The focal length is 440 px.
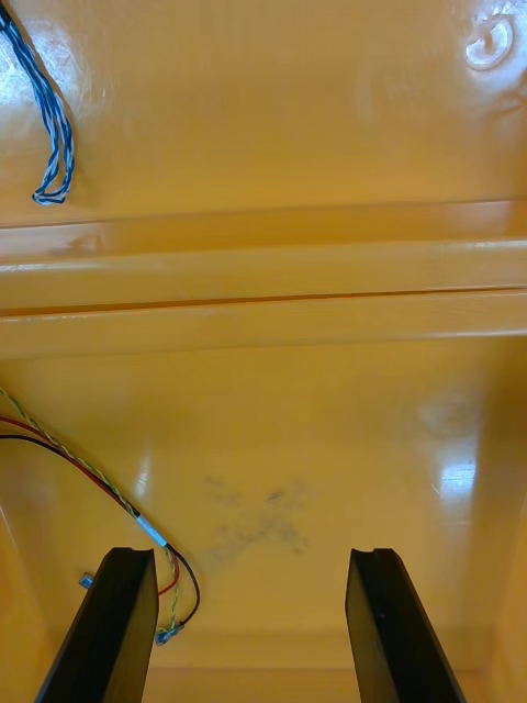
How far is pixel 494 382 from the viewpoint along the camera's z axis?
209 millimetres

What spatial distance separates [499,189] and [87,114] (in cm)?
16.7

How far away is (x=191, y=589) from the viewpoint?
0.887 ft

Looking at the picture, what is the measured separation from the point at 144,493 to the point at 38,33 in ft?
0.71

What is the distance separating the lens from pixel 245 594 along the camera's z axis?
0.889 ft

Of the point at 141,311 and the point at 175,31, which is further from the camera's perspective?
the point at 175,31

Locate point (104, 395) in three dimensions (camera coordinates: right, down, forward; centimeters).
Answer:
(-7.6, 2.3, 21.9)

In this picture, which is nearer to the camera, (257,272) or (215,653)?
(257,272)

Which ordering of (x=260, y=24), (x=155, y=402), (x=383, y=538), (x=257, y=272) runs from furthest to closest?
(x=383, y=538)
(x=155, y=402)
(x=260, y=24)
(x=257, y=272)

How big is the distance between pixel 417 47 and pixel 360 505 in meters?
0.21

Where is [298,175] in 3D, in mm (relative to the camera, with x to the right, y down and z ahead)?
(18, -71, 174)

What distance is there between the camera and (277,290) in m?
0.13

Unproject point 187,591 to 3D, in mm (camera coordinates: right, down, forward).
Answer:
(-42, 151, 271)

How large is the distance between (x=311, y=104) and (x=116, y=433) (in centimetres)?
17.8

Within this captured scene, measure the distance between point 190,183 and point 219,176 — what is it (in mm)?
12

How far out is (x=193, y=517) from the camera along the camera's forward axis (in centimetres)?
24.8

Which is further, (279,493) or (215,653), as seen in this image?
(215,653)

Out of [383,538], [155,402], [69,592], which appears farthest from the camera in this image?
[69,592]

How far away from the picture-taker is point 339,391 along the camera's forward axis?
213 millimetres

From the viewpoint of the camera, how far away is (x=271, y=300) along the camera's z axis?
13.1 cm

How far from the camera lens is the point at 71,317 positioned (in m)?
0.14

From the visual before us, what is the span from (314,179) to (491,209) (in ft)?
0.23

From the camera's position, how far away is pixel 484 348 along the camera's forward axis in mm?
202
